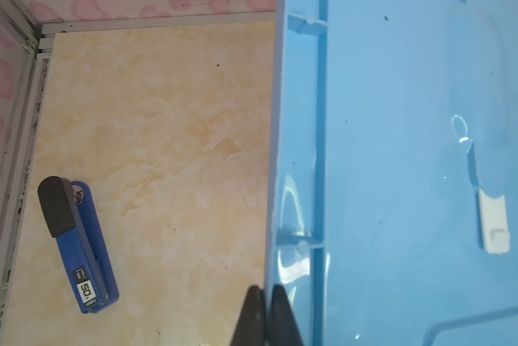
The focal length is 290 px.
In the camera image, the blue lid is present on which side of the blue stapler: left or right?
Right
A robot ignoring depth compares the image sizes of the blue lid and the blue stapler. Would it underestimate or overestimate the true size of the blue lid relative to the blue stapler?
Overestimate
A person faces the camera. To push the blue stapler toward the blue lid, which way should they slide it, their left or right?
Left
Relative to the blue stapler, does the blue lid belong to the background or the foreground of the shot?
The foreground
